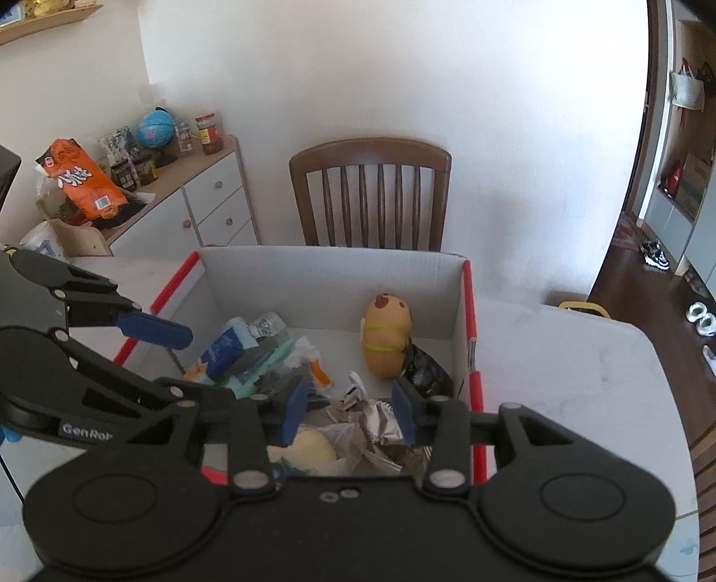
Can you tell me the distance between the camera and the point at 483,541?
4.0 cm

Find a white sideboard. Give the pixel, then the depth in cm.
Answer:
[193,210], 83.9 cm

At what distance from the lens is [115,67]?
0.686 m

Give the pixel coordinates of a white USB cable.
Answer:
[356,389]

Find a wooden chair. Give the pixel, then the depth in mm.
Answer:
(373, 151), 853 mm

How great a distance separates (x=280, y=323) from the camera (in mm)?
329

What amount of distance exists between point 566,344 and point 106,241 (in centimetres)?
83.1

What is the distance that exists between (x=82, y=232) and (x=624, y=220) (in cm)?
323.1

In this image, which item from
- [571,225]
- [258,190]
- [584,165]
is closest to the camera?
[584,165]

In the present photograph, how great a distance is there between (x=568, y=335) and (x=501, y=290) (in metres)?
0.851

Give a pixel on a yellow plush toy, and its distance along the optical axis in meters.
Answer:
[387,335], 0.290 meters

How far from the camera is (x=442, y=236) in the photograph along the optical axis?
0.983m

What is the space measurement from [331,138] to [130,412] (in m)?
0.981

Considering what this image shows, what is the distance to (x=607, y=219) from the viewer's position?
2.683 feet

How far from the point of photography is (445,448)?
6.7cm

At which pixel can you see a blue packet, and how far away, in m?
[224, 351], 0.280 m

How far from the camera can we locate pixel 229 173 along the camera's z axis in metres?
0.972

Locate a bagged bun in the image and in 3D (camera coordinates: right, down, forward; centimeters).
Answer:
(309, 447), at (-2.8, 10.1, 22.2)

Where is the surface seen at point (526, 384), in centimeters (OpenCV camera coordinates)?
(18.1, 7.9, 30.0)

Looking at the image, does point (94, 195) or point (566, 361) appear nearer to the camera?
point (566, 361)

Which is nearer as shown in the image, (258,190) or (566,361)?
(566,361)

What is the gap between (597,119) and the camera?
2.066ft

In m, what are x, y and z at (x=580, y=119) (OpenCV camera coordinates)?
(0.648, -0.524, 0.654)
